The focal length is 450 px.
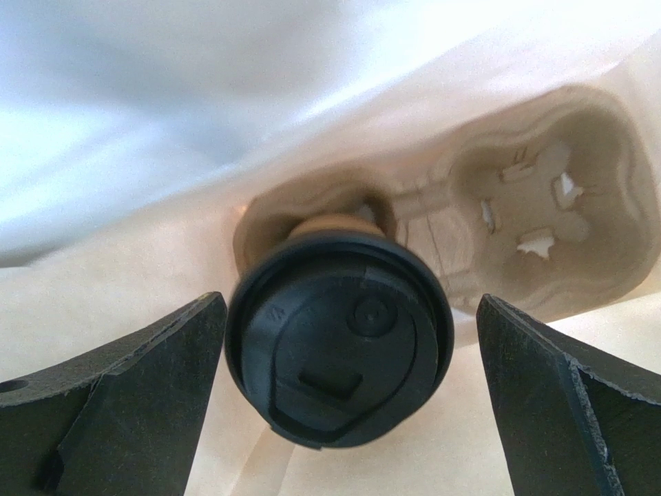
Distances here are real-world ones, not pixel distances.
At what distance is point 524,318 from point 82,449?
0.103 m

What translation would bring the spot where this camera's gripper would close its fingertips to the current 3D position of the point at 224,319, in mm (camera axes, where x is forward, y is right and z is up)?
(2, -42, -4)

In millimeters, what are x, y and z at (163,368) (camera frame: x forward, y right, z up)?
(103, -38, -28)

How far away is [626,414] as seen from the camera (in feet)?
0.218

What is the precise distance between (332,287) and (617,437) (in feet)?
0.288

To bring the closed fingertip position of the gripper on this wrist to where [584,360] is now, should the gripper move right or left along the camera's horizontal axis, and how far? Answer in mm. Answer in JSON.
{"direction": "right", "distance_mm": 45}

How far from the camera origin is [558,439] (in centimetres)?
8.8

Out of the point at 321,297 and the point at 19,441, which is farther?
the point at 321,297

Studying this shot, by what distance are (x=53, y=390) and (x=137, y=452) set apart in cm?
2.7

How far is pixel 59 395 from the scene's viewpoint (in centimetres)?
7.0

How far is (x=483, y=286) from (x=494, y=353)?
0.455 feet

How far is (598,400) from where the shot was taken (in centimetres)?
7.4

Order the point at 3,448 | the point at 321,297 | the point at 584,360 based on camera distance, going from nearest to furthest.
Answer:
1. the point at 3,448
2. the point at 584,360
3. the point at 321,297

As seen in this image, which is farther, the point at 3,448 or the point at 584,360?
the point at 584,360

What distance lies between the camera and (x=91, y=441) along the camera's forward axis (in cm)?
7.6

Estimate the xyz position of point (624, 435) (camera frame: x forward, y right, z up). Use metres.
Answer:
(0.067, 0.046, -0.029)

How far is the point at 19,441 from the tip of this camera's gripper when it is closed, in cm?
10.1

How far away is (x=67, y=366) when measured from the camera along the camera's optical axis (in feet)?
0.295

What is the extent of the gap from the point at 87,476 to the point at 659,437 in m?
0.088

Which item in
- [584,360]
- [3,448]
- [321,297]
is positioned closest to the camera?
[3,448]

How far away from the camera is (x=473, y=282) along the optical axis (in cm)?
26.0

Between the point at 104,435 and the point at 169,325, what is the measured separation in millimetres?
37

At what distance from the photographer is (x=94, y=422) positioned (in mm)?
77

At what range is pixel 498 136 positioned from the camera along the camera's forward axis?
0.244 m

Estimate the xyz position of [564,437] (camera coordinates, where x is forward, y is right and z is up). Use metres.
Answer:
(0.086, 0.047, -0.038)
